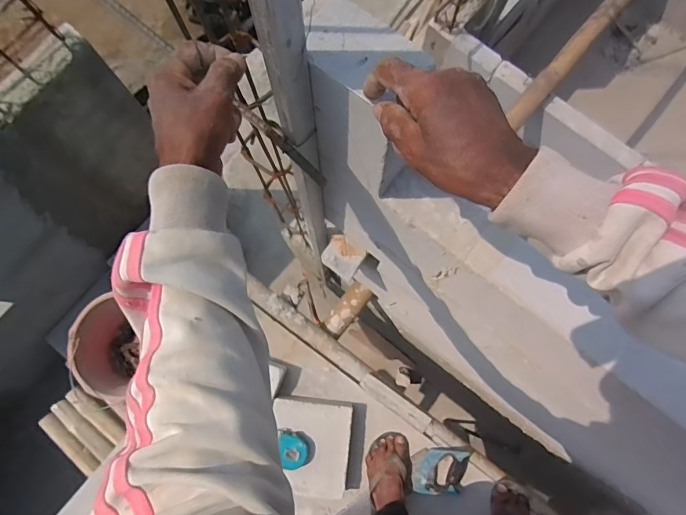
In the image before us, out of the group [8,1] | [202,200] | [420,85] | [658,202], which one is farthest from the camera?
[8,1]

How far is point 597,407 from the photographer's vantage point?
0.697m

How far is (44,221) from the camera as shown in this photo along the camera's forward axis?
6.719 feet

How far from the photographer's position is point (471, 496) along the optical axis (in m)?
1.139

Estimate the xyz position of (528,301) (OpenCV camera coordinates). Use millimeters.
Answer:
(237, 57, 549)

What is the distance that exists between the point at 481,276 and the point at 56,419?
5.387 ft

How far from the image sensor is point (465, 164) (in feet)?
0.966

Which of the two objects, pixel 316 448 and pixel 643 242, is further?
pixel 316 448

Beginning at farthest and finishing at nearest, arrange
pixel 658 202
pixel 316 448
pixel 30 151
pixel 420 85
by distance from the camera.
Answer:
1. pixel 30 151
2. pixel 316 448
3. pixel 420 85
4. pixel 658 202

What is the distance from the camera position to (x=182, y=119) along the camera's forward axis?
334mm

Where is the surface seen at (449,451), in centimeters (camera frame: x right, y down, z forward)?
(28.3, 51.5, 113.9)

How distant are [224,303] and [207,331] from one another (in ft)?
0.091

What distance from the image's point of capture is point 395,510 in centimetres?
100.8

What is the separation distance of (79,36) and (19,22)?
0.641 feet

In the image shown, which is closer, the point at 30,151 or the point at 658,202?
the point at 658,202

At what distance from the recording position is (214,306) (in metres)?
0.310

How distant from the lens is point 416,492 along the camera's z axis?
111.4 centimetres

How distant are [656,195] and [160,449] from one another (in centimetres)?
32.9

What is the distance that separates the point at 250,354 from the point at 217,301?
4.9 centimetres

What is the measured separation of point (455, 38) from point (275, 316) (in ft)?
3.888

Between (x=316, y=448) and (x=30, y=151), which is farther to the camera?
(x=30, y=151)

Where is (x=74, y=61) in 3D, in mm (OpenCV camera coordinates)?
(-1001, -731, 1597)

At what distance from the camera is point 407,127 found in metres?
0.328
